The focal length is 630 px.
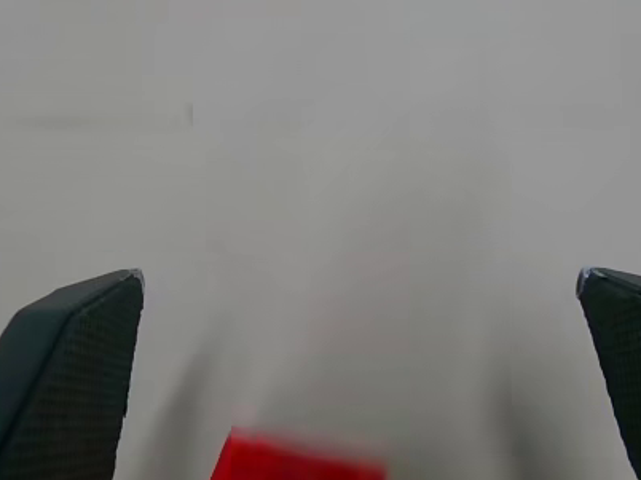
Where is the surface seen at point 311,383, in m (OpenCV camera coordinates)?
(-0.002, 0.035, 0.155)

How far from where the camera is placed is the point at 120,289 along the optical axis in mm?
90

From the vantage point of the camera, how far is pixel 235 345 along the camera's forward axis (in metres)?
0.166

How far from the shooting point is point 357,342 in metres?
0.162

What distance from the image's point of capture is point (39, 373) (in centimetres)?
6.6

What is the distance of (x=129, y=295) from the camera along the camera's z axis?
93 millimetres

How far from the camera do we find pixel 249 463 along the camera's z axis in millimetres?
117

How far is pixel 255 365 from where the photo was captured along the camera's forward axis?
6.34 inches

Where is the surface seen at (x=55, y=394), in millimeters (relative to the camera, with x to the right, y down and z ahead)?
(-29, 17, 68)

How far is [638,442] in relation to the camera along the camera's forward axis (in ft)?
0.283

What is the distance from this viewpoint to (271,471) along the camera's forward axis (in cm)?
11.6
